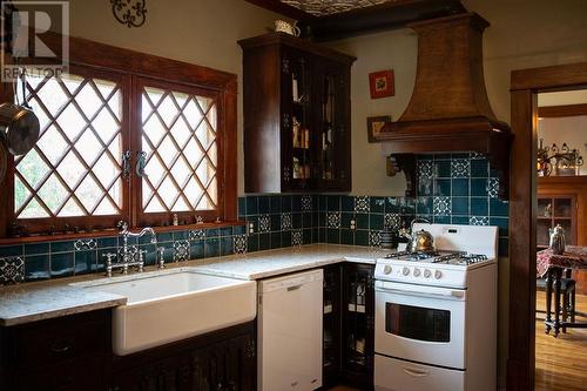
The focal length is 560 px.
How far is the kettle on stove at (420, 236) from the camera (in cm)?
407.4
